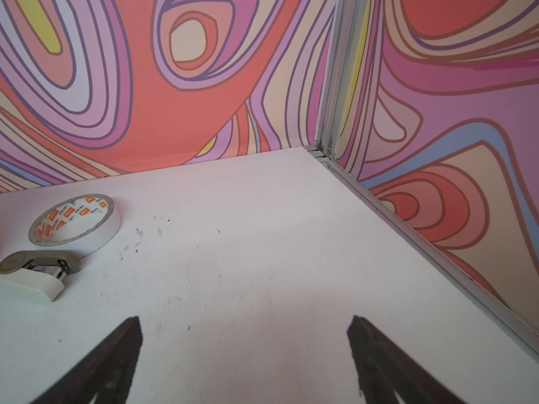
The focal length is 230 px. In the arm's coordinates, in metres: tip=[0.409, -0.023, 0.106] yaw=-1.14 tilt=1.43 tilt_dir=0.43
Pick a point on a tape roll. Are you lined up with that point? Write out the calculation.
Tape roll: at (78, 225)
Spot straight below the gripper: below the picture
Error right in the picture ≈ -0.220 m
Error up in the picture ≈ 0.187 m
Picture right, in the arm's axes = (cos(yaw), sin(yaw)) = (cos(-1.14), sin(-1.14)) = (0.418, -0.909)
Picture up, in the arm's axes = (-sin(yaw), cos(yaw)) = (0.909, 0.418)
Move = error right × picture right + error up × picture up = -0.220 × (0.418, -0.909) + 0.187 × (0.909, 0.418) = (0.078, 0.278) m
Target = tip + move = (0.409, -0.023) + (0.078, 0.278) = (0.487, 0.255) m
Length of the move = √(0.078² + 0.278²) = 0.289 m
Lined up (within 0.02 m)? 0.289 ≥ 0.02, so no
